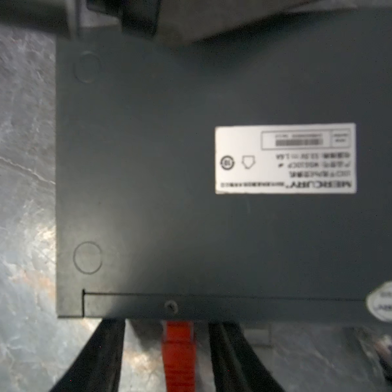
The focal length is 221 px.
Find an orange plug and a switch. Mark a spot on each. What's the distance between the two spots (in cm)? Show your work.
Orange plug: at (178, 343), depth ≈ 8.4 cm
Switch: at (188, 203), depth ≈ 8.0 cm
Gap in the image plane ≈ 5.1 cm
Depth gap = 8.4 − 8.0 = 0.4 cm
Straight-line distance = √(gap in the image plane² + depth gap²) = √(5.1² + 0.4²) = 5.1 cm
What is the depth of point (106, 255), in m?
0.079
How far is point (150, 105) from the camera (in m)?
0.083
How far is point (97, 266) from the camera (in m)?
0.079
